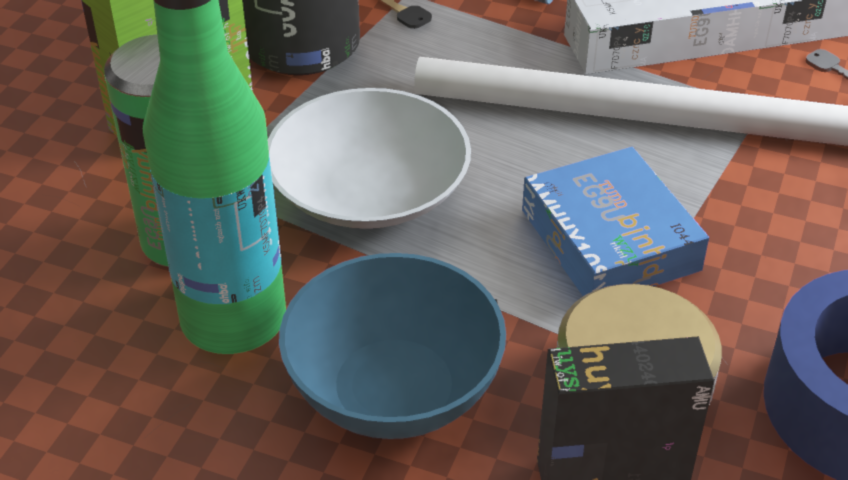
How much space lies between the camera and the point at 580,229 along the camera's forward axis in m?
0.745

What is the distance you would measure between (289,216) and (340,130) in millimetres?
75

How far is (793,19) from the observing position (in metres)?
0.908

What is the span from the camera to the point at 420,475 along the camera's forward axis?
0.656 m

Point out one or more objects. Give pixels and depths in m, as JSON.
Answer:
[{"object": "box", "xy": [624, 410], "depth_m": 0.596}, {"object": "key", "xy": [825, 62], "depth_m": 0.904}]

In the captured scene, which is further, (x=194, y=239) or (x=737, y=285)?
(x=737, y=285)

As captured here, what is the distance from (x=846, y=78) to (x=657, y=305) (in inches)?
11.79

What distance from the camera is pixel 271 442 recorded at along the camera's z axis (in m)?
0.671

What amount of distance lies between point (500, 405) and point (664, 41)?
1.080 ft

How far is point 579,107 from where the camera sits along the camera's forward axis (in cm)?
85.3

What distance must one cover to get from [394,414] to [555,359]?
0.386 feet

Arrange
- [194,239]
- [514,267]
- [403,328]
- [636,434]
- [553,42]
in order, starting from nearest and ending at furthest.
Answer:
1. [636,434]
2. [194,239]
3. [403,328]
4. [514,267]
5. [553,42]

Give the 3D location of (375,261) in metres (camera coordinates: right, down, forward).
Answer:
(-0.026, 0.012, 0.706)

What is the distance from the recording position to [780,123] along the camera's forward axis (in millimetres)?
832

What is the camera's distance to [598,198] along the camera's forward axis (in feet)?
2.507

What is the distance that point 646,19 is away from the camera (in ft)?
2.887

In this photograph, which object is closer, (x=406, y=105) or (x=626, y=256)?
(x=626, y=256)

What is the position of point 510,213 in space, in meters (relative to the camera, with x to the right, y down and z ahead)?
(0.053, -0.016, 0.797)
